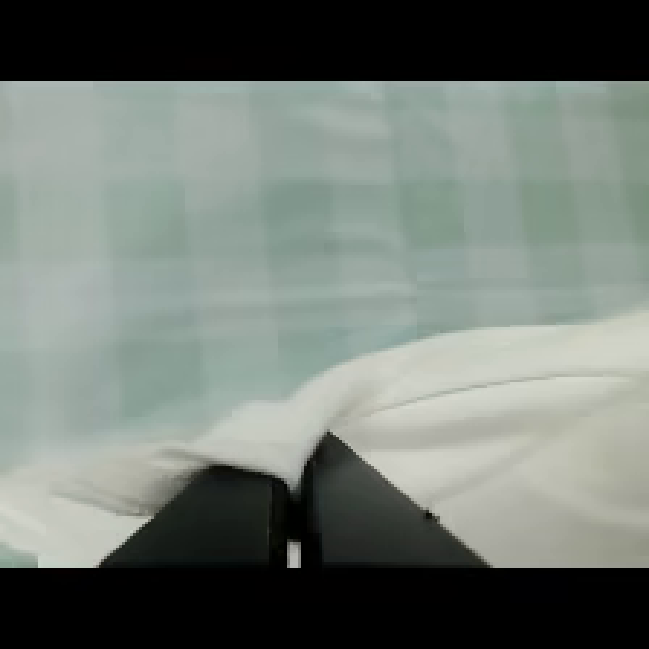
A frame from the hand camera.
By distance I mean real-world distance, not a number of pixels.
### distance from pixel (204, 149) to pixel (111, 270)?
79 mm

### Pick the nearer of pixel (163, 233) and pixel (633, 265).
Pixel (163, 233)

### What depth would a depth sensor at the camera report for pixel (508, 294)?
385 mm

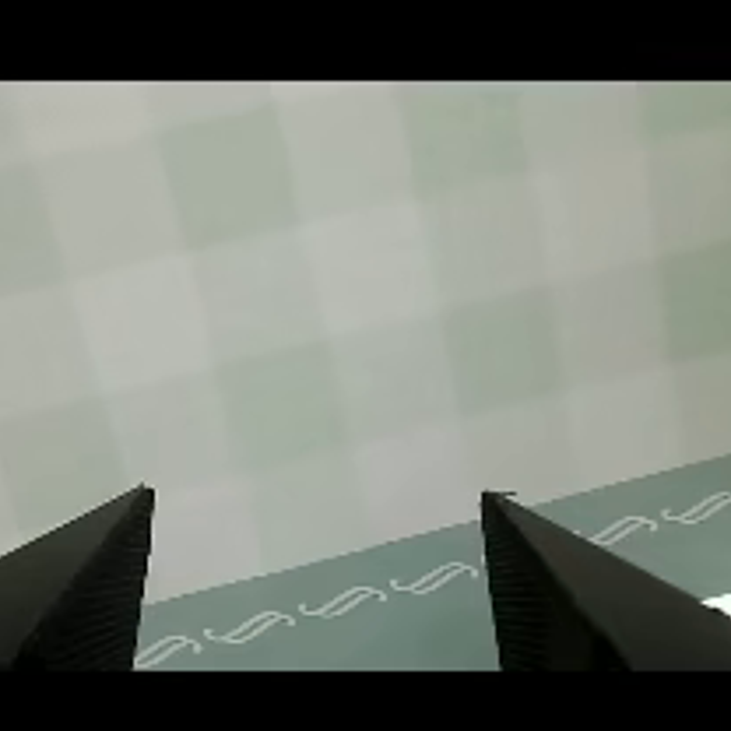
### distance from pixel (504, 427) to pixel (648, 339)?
59 mm

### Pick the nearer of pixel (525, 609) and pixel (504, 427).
Pixel (525, 609)

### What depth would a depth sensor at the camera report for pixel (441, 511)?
301 mm

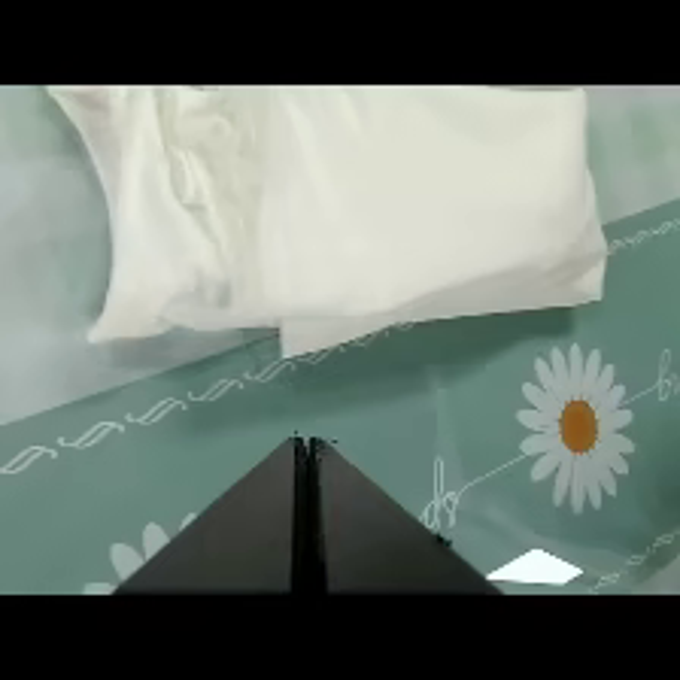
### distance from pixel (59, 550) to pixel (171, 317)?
126 mm

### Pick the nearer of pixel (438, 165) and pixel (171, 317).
Pixel (171, 317)

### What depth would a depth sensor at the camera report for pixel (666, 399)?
573 mm

